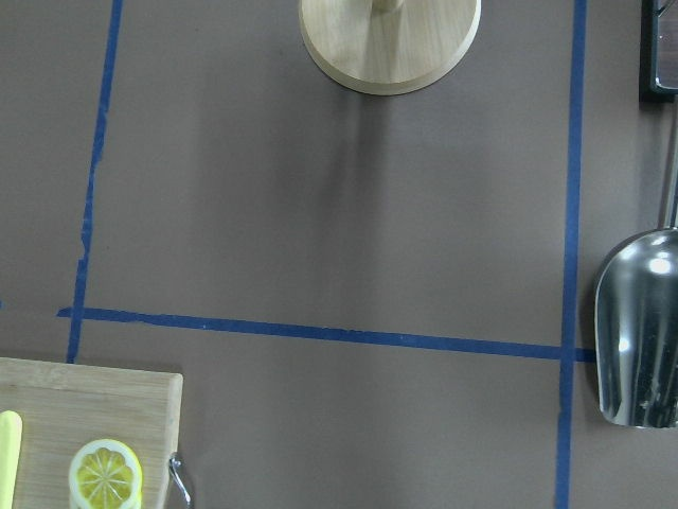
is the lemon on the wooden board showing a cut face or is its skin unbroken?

It's showing a cut face, with the segments visible.

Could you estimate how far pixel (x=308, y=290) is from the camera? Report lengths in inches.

Roughly 15.8 inches from the viewpoint.

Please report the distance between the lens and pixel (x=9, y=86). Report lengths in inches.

Its depth is about 17.5 inches.

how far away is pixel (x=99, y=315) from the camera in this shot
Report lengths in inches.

It's 16.4 inches away.

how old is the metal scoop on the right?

Can't tell the scoop's age from a photo.

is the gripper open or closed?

Can't tell, no gripper clearly visible.

